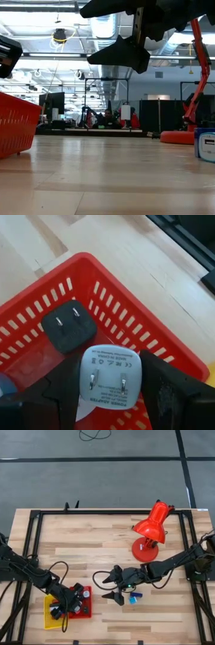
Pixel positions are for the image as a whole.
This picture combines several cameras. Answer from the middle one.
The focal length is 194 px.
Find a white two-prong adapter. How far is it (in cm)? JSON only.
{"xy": [110, 376], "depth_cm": 9.2}
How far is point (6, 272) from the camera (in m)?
0.191
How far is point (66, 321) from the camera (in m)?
0.134
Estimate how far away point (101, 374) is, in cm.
9.3
